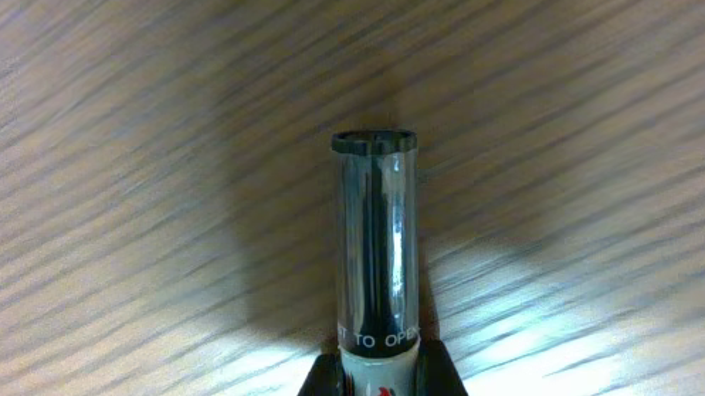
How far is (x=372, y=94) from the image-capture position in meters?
0.081

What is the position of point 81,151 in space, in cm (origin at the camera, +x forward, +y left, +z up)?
(9.2, 5.2, 0.9)

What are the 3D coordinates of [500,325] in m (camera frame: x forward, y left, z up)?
(0.091, -0.030, -0.026)

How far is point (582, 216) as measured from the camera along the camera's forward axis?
8.3cm

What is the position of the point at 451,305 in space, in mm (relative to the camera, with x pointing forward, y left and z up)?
(91, -20, -22)

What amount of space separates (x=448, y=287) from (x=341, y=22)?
2.08 inches

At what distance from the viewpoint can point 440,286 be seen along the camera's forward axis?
90 millimetres

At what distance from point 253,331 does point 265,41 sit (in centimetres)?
5.8

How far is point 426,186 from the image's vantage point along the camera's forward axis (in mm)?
85

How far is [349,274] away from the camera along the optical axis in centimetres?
7.9

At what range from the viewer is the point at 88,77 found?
87 mm

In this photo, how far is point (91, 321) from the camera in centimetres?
10.3

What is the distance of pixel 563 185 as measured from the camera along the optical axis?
81 mm

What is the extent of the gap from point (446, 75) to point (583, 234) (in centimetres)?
3.9

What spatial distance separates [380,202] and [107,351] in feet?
0.245

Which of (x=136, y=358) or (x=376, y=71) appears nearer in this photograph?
(x=376, y=71)

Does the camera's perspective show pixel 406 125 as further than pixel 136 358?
No

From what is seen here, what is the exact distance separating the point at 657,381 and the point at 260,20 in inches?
4.11

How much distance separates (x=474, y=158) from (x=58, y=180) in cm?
8.1

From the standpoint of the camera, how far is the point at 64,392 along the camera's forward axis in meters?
0.109
